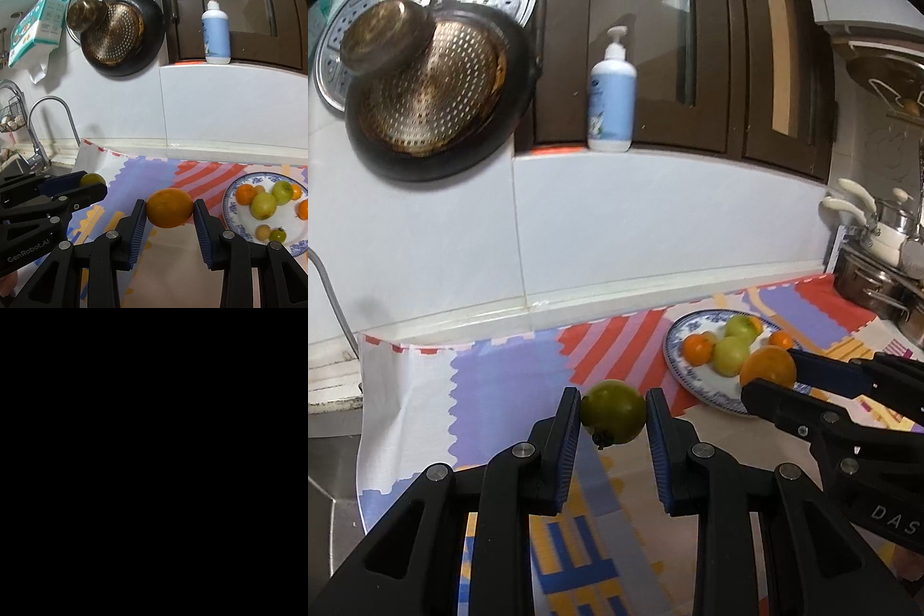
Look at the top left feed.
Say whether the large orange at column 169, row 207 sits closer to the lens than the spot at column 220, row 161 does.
yes
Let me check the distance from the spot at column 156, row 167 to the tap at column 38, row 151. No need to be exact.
Somewhere around 471mm.
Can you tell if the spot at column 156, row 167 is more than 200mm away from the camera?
yes
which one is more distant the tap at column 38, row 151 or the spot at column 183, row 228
Farther: the tap at column 38, row 151
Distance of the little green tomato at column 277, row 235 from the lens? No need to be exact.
Close to 176mm.
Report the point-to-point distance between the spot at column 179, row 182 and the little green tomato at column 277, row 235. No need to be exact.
That's roughly 237mm.
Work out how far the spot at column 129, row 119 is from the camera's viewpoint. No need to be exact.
437mm.
